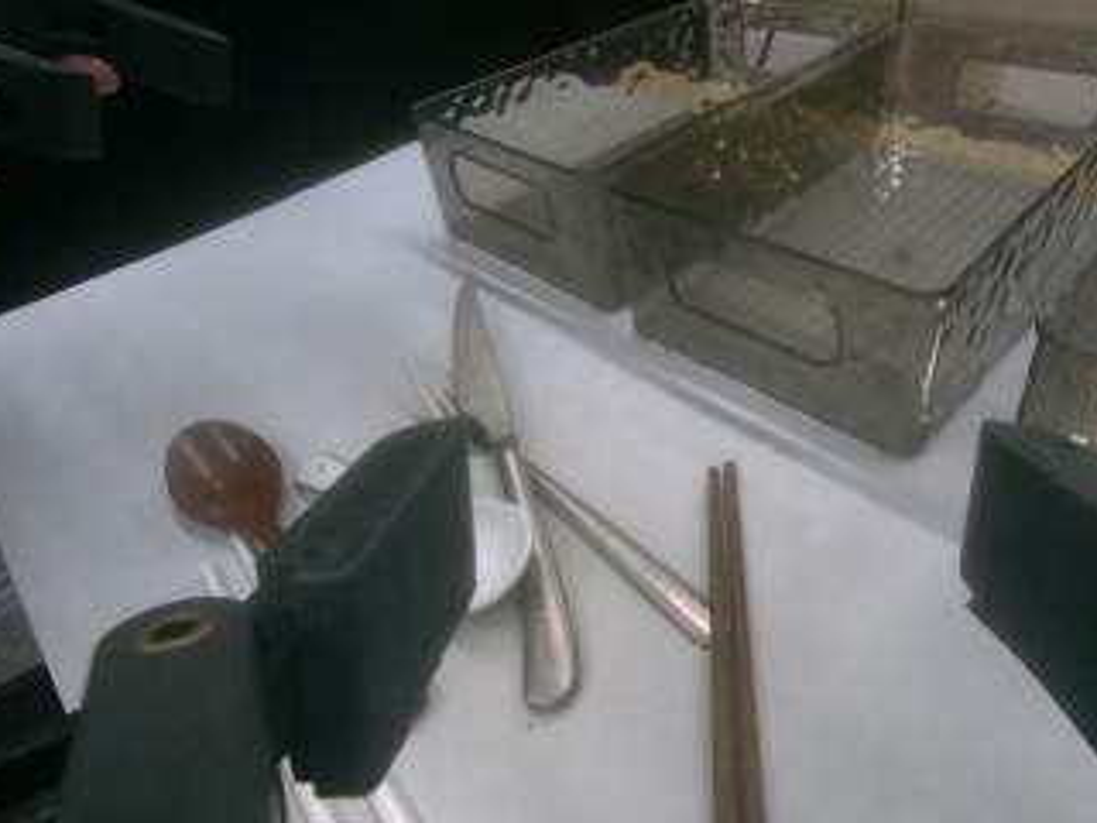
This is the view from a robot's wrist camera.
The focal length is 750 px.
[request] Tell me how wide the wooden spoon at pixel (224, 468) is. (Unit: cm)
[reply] 4.5cm
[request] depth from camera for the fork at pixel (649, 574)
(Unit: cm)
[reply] 25.9cm
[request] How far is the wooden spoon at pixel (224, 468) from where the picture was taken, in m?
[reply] 0.289m
